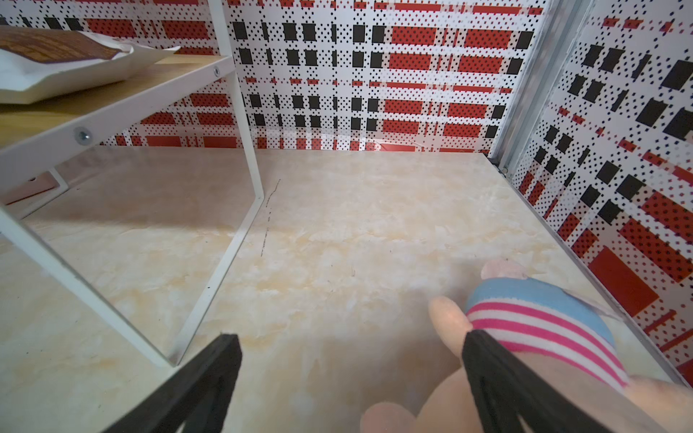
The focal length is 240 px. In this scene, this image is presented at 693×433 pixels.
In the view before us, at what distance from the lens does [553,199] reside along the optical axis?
1.251 feet

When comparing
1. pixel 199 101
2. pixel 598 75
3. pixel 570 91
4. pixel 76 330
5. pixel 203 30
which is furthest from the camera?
pixel 199 101

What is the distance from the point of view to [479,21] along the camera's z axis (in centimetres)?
37.1

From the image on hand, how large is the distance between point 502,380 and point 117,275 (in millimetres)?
334

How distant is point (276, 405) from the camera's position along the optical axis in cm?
17.0

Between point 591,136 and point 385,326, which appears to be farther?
point 591,136

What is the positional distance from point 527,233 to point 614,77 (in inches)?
8.03

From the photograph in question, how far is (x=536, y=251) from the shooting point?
283 mm

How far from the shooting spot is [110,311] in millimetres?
135

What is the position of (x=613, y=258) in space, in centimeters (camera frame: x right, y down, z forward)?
(32.0, 5.1, 29.2)

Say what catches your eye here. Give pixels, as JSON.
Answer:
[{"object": "plush toy", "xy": [540, 319]}]

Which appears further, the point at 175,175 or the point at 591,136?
the point at 175,175

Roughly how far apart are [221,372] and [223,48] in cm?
25.6

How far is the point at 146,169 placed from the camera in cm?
40.5

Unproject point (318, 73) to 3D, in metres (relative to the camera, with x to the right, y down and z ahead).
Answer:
(-0.054, -0.230, 0.429)

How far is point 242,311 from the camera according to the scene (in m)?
0.222

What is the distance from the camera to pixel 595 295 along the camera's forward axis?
0.242 metres

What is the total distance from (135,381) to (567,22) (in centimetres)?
61.8
